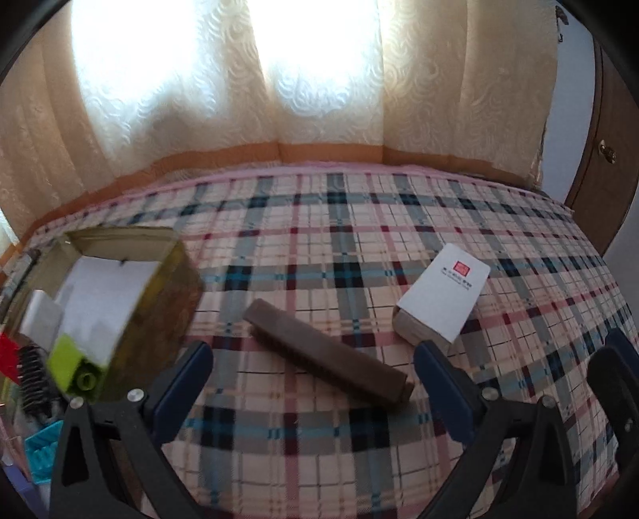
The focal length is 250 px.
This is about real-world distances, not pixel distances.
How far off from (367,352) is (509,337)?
4.52 inches

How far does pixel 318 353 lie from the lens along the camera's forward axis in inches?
4.54

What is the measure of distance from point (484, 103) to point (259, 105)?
31.2 cm

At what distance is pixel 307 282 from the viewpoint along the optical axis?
0.580 ft

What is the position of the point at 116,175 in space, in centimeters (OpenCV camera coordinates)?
(-31.4, -15.6, 27.3)

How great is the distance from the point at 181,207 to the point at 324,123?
8.05 inches

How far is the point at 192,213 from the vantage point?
0.244 metres

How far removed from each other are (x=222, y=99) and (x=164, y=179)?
0.158 meters

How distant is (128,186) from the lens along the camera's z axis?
294 millimetres

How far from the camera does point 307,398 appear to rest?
0.121 meters

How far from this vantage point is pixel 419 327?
12.6 centimetres

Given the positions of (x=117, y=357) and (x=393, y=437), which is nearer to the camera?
(x=117, y=357)

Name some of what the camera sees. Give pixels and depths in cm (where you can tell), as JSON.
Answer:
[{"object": "long brown bar", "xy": [325, 351], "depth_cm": 11.6}, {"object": "open gold tin", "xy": [132, 304]}, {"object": "lime green block", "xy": [78, 369]}, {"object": "plaid-covered bed", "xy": [358, 223], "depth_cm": 22.2}]

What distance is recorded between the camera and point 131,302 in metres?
0.152

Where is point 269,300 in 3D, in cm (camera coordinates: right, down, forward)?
(-3.0, 1.9, 16.6)

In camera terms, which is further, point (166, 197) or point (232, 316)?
point (166, 197)

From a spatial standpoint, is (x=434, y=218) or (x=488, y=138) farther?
(x=488, y=138)

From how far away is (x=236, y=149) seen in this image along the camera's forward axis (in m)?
0.290
